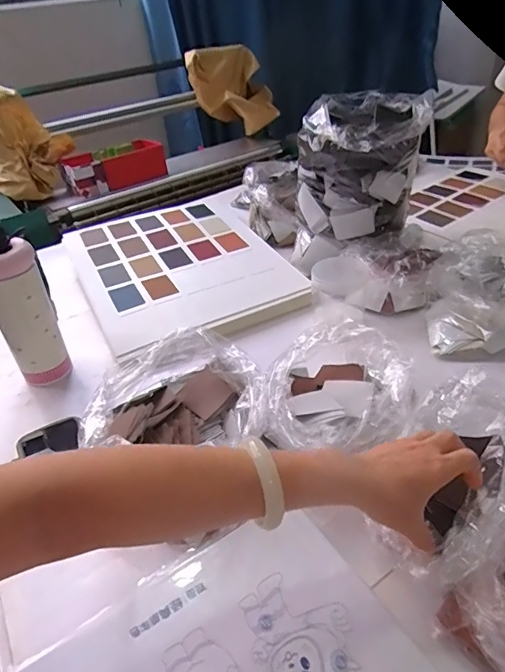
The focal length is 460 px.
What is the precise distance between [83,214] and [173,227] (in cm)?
40.4

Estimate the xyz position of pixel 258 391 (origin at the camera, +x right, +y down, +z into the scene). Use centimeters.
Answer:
(0.6, 6.0, 49.3)

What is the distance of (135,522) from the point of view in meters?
0.292

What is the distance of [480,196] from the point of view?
1.063 meters

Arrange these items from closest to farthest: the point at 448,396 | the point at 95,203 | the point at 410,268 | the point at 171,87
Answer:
the point at 448,396 → the point at 410,268 → the point at 95,203 → the point at 171,87

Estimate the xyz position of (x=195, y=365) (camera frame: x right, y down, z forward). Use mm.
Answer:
(-73, 38, 583)

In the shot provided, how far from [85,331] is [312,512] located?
51.1cm

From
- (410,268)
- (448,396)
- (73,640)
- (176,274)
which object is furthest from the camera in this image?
(176,274)

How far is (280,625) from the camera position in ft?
1.257

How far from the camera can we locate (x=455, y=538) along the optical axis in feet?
1.291

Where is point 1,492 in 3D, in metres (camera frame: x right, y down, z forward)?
(-0.136, 0.085, 0.249)

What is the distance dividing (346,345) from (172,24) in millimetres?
1666

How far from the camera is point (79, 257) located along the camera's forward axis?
892 mm

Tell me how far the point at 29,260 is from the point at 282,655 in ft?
1.722

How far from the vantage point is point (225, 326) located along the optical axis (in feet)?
2.427

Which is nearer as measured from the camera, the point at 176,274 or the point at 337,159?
the point at 337,159

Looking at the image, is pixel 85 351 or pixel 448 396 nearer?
pixel 448 396

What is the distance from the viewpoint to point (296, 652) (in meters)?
0.369

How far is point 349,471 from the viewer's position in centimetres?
34.9

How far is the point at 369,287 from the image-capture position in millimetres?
713

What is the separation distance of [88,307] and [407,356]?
0.556 meters

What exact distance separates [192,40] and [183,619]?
2.017 metres

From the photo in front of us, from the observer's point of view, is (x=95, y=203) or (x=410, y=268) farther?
(x=95, y=203)
